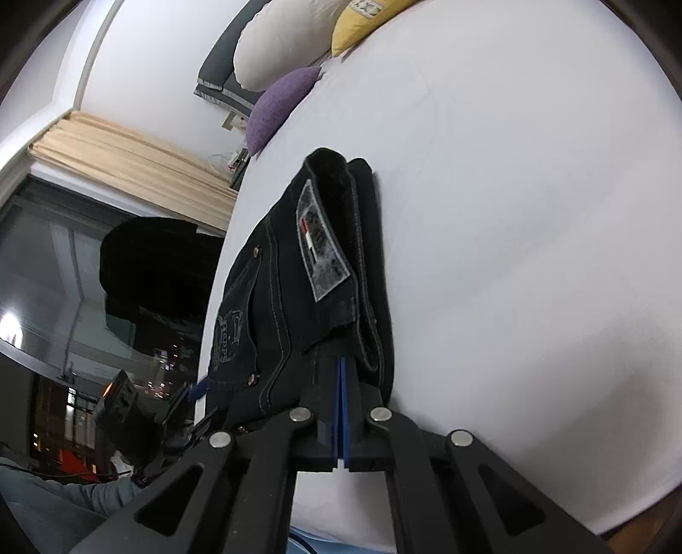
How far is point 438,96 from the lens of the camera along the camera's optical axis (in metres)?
0.160

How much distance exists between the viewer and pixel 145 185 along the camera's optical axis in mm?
1256

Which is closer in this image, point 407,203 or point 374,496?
point 374,496

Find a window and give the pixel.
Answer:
[64, 298]

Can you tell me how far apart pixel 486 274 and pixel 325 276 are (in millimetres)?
89

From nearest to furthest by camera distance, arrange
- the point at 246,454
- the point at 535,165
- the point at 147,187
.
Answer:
1. the point at 246,454
2. the point at 535,165
3. the point at 147,187

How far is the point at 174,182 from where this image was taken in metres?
1.431

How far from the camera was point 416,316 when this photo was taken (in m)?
0.127

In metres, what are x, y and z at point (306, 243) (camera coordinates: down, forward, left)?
(-0.031, 0.170, 0.022)

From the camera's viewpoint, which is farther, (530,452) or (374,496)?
(374,496)

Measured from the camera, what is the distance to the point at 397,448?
62 mm

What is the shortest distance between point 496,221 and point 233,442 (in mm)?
139

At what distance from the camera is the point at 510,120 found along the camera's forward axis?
0.107 m

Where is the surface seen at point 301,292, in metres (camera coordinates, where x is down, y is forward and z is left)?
(0.001, 0.175, 0.026)

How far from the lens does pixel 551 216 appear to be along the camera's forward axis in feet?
0.275

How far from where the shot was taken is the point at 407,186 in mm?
159

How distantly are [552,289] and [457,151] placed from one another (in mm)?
103

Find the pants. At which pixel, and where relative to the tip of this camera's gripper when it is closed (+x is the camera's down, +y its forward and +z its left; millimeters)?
[298,277], offset (-45, 54, 31)

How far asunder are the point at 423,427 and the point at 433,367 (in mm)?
29
